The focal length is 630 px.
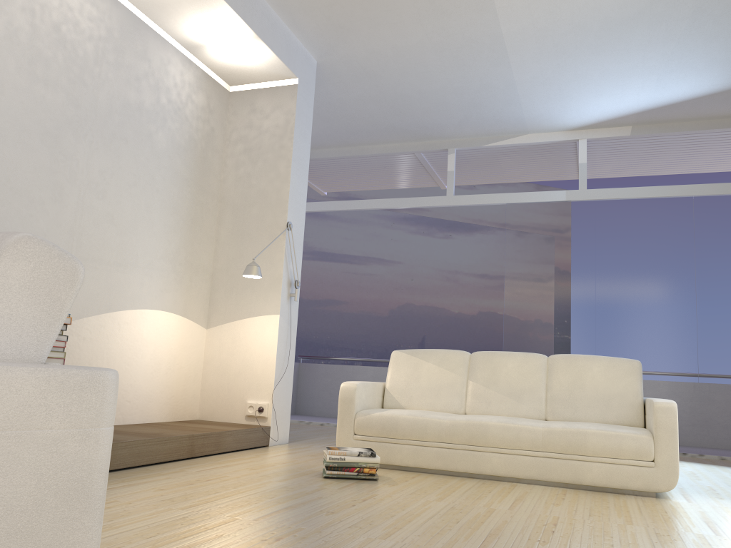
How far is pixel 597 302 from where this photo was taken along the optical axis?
6983mm

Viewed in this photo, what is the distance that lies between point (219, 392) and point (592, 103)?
476 centimetres

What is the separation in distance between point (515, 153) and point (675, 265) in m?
2.34

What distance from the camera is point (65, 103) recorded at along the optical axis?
411 cm

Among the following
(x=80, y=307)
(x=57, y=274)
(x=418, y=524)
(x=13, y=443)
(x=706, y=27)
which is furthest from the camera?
(x=706, y=27)

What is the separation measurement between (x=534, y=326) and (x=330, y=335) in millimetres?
5618

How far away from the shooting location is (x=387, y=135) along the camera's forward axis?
7.85 metres

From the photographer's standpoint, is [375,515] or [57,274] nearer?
[57,274]

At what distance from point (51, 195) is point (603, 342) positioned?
555cm

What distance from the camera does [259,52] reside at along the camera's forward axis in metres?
5.30

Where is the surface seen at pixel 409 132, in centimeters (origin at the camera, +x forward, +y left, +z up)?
(770, -53, 172)

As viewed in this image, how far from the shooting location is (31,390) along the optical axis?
111 cm

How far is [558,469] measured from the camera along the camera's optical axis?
153 inches

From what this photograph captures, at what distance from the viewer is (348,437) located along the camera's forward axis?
4.38 m

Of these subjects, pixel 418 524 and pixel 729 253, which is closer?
pixel 418 524

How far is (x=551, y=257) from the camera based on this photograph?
7235mm

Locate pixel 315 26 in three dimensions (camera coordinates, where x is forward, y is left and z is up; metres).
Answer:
(5.50, 0.44, 2.15)

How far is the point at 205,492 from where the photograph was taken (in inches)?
121

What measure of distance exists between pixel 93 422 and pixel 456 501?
7.88 ft

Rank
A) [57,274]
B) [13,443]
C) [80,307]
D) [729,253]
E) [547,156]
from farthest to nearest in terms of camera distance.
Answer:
1. [547,156]
2. [729,253]
3. [80,307]
4. [57,274]
5. [13,443]

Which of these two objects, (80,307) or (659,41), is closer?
(80,307)

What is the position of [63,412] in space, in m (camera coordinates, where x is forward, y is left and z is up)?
(1.16, 0.55, -0.25)

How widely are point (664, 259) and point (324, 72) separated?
4.11 meters
